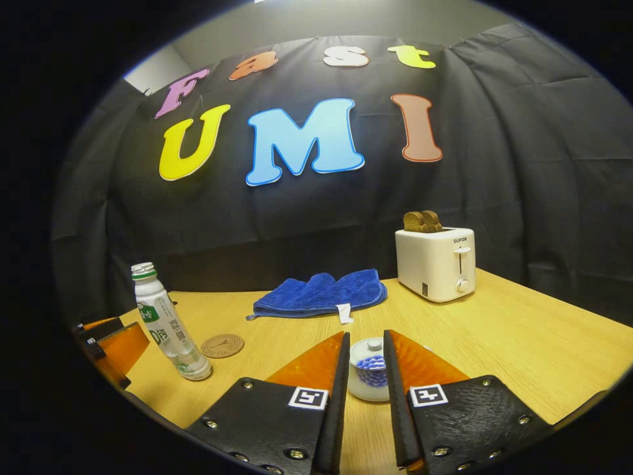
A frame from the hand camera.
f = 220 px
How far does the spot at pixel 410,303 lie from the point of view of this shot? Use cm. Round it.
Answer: 41 cm
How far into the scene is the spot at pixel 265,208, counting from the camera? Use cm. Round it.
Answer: 64 cm
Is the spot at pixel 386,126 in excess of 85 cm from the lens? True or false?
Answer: False
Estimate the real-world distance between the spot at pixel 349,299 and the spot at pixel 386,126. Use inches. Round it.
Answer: 25 in
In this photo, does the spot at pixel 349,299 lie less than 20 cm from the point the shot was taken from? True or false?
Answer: False
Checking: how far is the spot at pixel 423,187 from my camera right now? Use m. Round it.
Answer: 0.62 m
